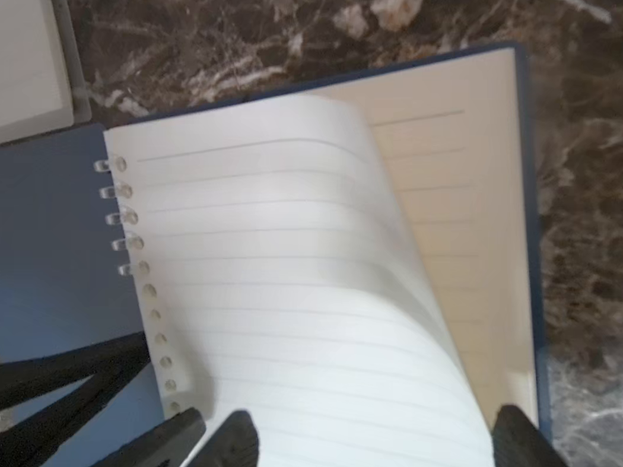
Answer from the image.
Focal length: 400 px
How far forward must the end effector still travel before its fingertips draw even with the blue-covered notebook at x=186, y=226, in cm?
Still 6.7 cm.
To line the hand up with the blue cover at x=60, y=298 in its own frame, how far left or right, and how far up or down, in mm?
It's 158 mm to the left and 41 mm down in the gripper's frame.
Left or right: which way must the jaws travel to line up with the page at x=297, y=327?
That's left.
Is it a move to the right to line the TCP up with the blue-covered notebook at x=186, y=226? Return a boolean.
false
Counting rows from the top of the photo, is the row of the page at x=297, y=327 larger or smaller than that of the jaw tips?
The row number is smaller for the page at x=297, y=327.
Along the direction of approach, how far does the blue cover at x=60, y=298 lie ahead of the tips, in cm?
Still 9.6 cm.
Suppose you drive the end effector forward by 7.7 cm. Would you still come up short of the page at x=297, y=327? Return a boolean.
false
